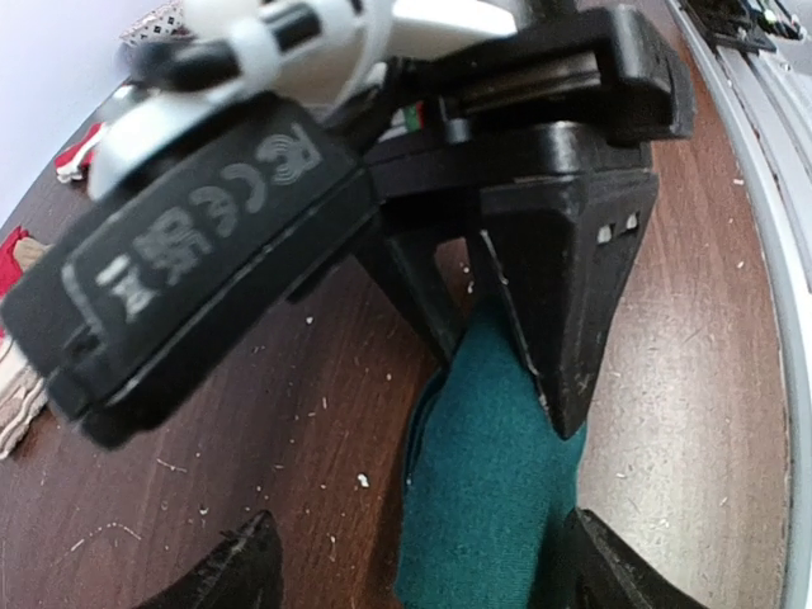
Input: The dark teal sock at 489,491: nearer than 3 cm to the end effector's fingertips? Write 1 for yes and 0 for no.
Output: 1
